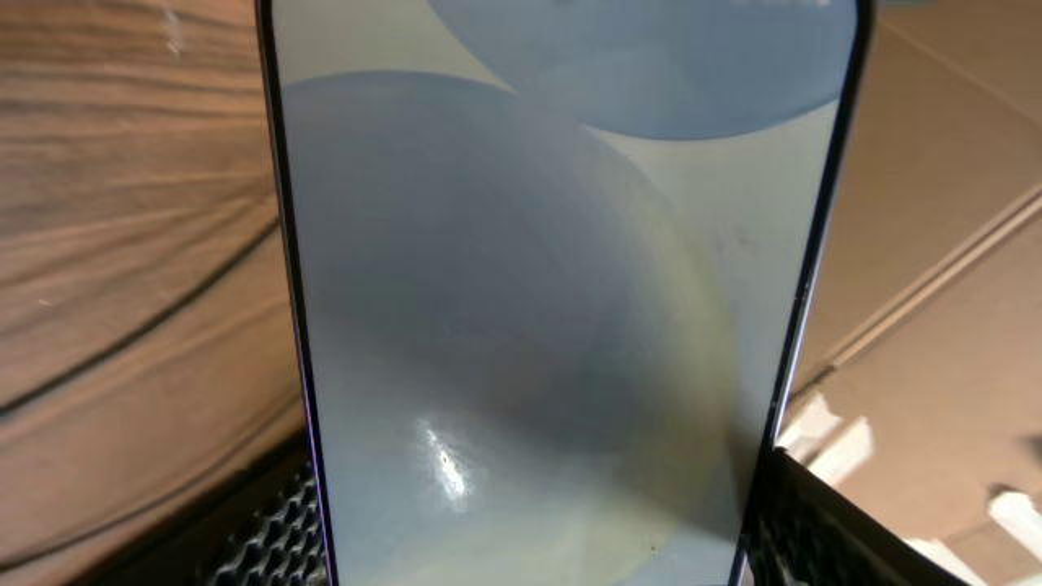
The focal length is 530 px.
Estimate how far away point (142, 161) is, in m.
0.17
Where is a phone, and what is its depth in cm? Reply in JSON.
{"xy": [559, 157], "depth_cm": 7.0}
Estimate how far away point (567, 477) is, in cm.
8.7
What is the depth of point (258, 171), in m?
0.22
